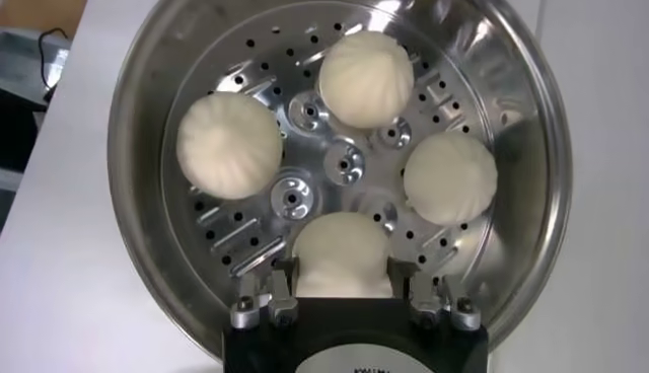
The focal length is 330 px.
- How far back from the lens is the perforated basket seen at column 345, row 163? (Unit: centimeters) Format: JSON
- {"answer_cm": 27.6}
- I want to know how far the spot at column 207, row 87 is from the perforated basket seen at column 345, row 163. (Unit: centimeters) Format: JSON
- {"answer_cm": 12.5}
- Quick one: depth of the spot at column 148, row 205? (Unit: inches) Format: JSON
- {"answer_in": 8.2}
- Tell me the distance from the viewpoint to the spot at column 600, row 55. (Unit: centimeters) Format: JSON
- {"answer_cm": 52.1}
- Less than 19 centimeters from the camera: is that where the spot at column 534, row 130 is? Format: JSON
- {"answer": false}
